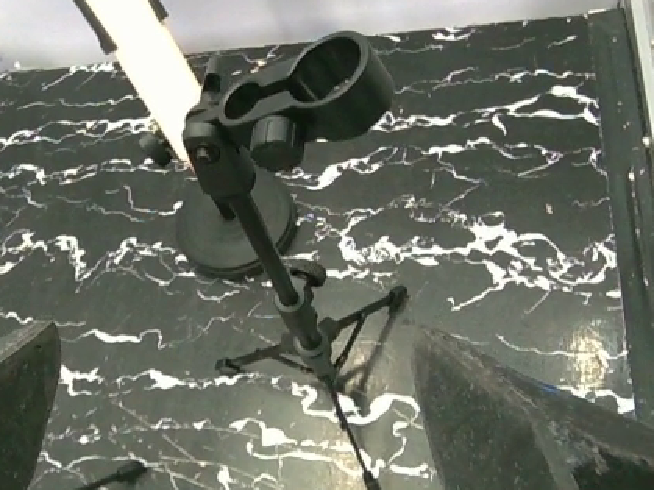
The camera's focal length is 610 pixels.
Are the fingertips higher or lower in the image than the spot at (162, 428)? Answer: Higher.
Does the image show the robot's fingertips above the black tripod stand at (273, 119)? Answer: No.
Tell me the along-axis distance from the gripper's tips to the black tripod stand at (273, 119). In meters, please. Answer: Approx. 0.078 m.
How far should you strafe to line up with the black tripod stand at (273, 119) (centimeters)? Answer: Right 1.1 cm.
